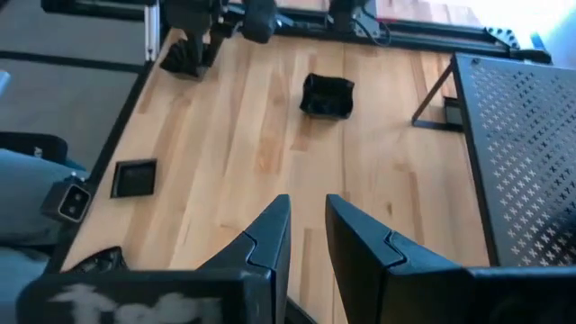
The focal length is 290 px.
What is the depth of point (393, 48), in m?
0.626
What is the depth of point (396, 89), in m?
0.568
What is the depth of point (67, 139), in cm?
143.3
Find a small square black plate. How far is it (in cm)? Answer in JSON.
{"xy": [135, 172], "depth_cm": 45.3}
